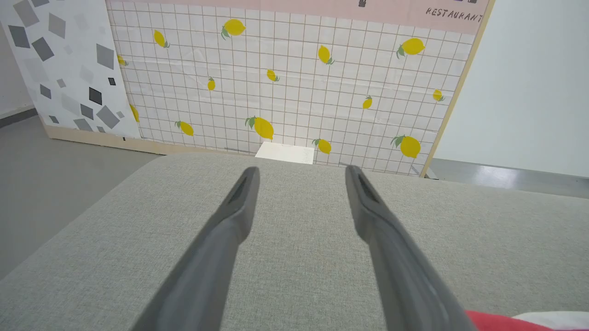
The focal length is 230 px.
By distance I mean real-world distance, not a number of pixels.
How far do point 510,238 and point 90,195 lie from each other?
1193 millimetres

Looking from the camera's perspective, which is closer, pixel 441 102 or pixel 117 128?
pixel 441 102

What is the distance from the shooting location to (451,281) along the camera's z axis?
228mm

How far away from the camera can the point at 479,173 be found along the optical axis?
1036 millimetres

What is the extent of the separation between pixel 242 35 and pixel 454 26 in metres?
0.677

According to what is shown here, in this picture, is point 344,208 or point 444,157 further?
point 444,157

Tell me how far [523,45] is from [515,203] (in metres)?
0.841

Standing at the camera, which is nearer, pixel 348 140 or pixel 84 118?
pixel 348 140

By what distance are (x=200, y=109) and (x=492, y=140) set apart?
4.244ft

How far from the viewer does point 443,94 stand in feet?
2.535

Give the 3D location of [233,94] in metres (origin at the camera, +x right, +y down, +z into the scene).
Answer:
(-0.226, -0.239, 0.872)

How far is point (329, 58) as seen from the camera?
766 millimetres

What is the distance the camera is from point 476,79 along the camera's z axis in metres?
0.889

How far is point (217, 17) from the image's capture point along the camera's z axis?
0.743 metres

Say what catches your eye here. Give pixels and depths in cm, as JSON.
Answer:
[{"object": "white wall", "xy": [529, 83], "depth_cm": 86.6}, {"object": "grey fabric tabletop", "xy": [299, 258], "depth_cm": 24.4}, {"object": "white block", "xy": [285, 153], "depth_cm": 88.8}, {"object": "lemon-printed grid panel", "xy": [295, 78], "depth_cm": 81.3}]

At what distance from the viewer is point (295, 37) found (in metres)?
0.747

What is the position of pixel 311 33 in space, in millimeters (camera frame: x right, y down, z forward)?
(64, -404, 735)

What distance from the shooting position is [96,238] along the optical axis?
0.864 feet
